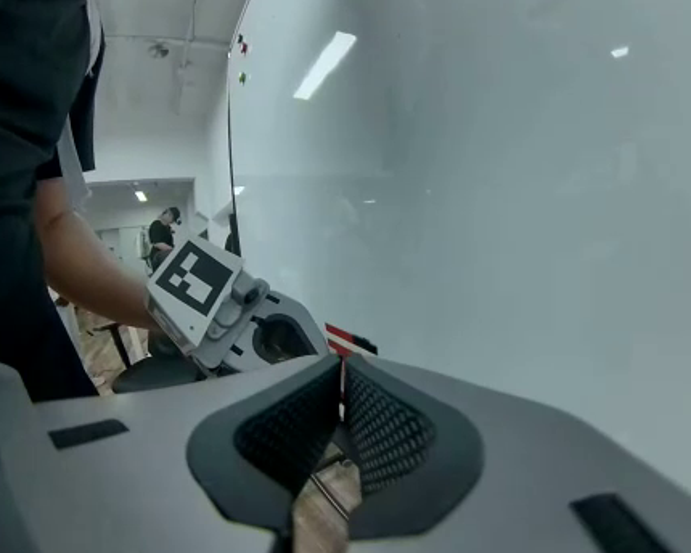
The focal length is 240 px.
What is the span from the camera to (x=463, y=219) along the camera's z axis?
13.5 cm

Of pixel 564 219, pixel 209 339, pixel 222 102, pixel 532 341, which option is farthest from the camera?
pixel 222 102

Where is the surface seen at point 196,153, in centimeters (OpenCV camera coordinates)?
(-220.8, -173.6, 294.1)

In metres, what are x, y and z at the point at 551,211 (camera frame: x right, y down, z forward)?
(0.101, -0.028, 0.093)

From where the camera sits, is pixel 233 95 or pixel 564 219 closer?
pixel 564 219

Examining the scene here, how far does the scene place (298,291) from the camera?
37.7cm

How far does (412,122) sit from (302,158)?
0.567 feet

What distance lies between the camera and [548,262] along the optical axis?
10.1 centimetres

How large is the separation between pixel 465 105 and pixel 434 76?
32 millimetres

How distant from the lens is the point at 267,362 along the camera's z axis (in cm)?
22.8

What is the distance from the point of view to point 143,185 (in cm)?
312.0

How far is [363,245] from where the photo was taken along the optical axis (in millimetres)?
219

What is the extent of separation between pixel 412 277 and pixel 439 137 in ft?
0.333

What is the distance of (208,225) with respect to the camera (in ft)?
11.749

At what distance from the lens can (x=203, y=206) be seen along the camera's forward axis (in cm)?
323.2

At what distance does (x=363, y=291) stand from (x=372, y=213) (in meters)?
0.078

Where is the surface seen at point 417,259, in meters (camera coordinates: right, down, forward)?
(0.052, -0.012, 0.173)

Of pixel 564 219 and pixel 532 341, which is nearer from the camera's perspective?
pixel 564 219

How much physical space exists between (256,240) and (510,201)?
50.9cm

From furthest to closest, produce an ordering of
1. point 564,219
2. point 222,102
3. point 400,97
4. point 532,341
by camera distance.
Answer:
point 222,102
point 400,97
point 532,341
point 564,219

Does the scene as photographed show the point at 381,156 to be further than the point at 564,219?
Yes

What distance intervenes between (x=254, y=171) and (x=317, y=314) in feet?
1.070

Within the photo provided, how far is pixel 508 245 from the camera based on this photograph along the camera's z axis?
0.383 feet
